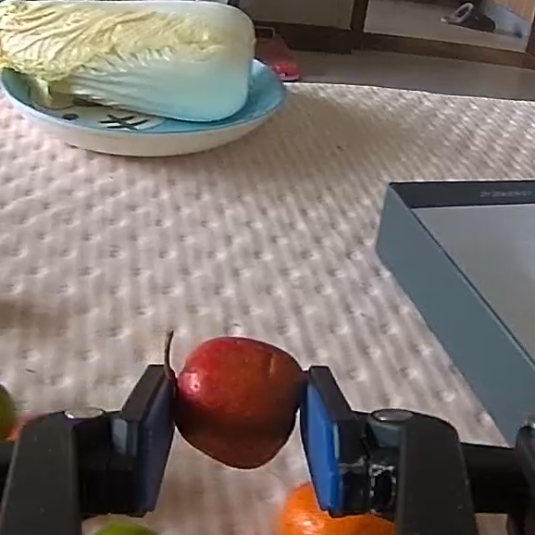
**Question:** Quick check: width of the red fruit?
**Answer:** 25 millimeters, roughly.

**Question:** Where along the depth axis is the red fruit, counting from the camera?
**Answer:** Approximately 137 millimeters.

